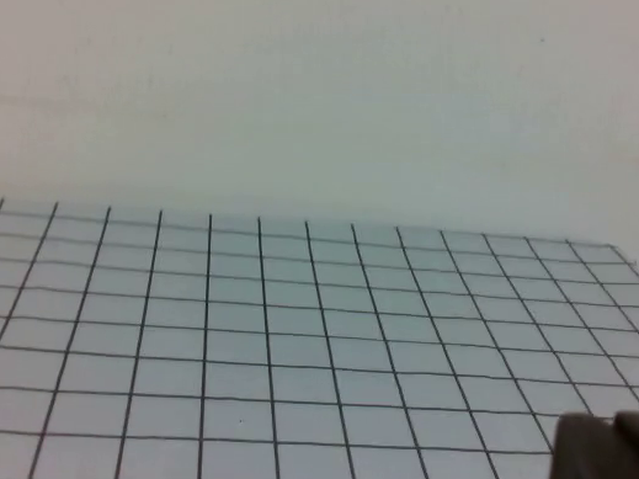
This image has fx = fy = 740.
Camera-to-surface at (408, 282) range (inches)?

About 27.9 inches.

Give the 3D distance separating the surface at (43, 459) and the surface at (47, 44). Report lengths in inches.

About 15.2 inches.

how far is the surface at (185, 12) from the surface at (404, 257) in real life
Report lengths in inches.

About 12.2 inches.

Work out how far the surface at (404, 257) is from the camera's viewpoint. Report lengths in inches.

About 29.4 inches.

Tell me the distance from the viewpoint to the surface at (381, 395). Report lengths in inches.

About 21.8 inches.

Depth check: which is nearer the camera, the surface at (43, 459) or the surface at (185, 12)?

The surface at (43, 459).

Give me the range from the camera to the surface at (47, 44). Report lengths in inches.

About 26.5 inches.

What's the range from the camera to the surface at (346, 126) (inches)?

About 29.3 inches.

